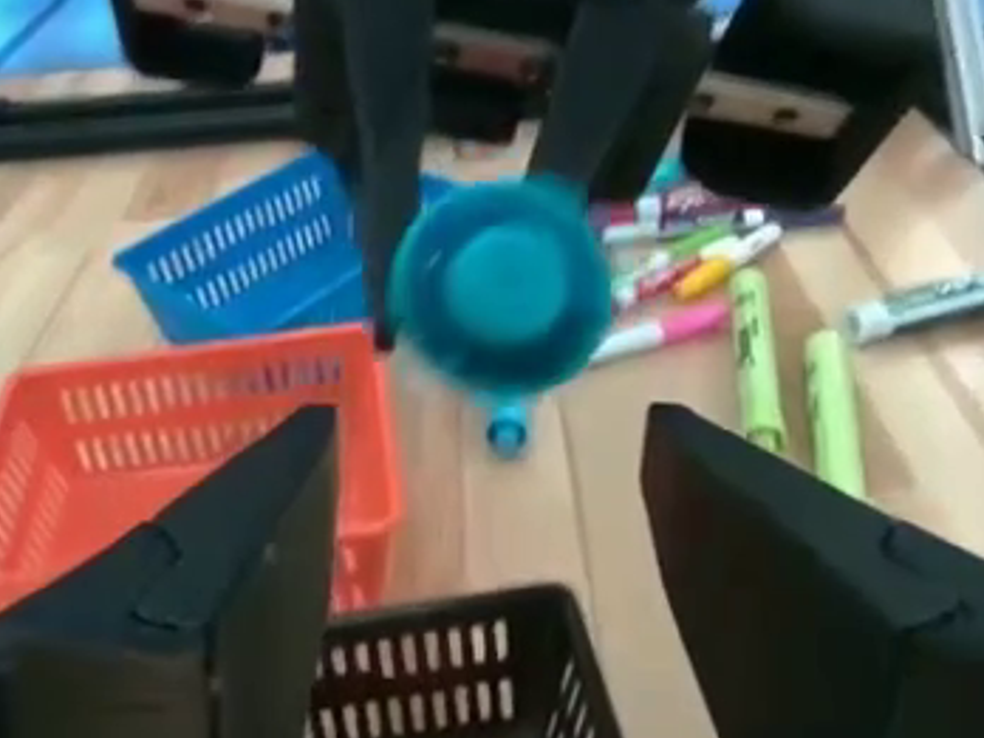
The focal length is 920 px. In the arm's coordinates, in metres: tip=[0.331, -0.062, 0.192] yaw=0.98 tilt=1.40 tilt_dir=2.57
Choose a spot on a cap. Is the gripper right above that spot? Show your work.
Cap: pixel (499, 278)
Spot straight below the gripper: below the image
Error right in the image ≈ 0.003 m
Error up in the image ≈ 0.027 m
Image right, in the arm's axes = (cos(yaw), sin(yaw)) = (cos(0.98), sin(0.98)) = (0.557, 0.830)
Image up, in the arm's axes = (-sin(yaw), cos(yaw)) = (-0.830, 0.557)
Move = error right * image right + error up * image up = 0.003 * (0.557, 0.830) + 0.027 * (-0.830, 0.557) = (-0.021, 0.018) m
New position = tip + move = (0.331, -0.062) + (-0.021, 0.018) = (0.310, -0.044) m
Distance to move = sqrt((-0.021)^2 + 0.018^2) = 0.028 m
Lined up (within 0.02 m)? 0.028 >= 0.02, so no
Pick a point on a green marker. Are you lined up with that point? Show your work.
Green marker: pixel (824, 352)
Spot straight below the gripper: below the image
Error right in the image ≈ 0.149 m
Error up in the image ≈ 0.249 m
Image right, in the arm's axes = (cos(yaw), sin(yaw)) = (cos(0.98), sin(0.98)) = (0.557, 0.830)
Image up, in the arm's axes = (-sin(yaw), cos(yaw)) = (-0.830, 0.557)
Move = error right * image right + error up * image up = 0.149 * (0.557, 0.830) + 0.249 * (-0.830, 0.557) = (-0.124, 0.262) m
New position = tip + move = (0.331, -0.062) + (-0.124, 0.262) = (0.207, 0.200) m
Distance to move = sqrt((-0.124)^2 + 0.262^2) = 0.290 m
Lined up (within 0.02 m)? 0.290 >= 0.02, so no
